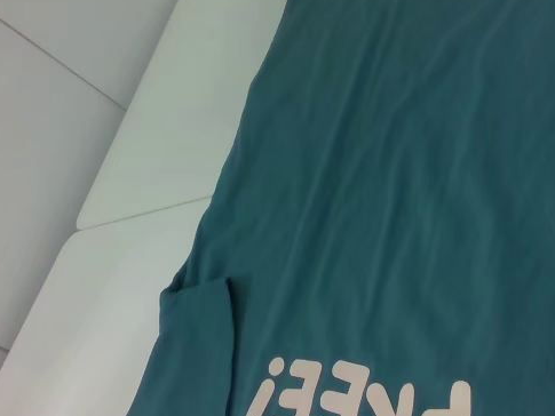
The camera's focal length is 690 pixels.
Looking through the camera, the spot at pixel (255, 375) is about 504 mm away.
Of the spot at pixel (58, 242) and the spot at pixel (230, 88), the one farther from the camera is the spot at pixel (58, 242).
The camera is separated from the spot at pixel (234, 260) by 598 mm.
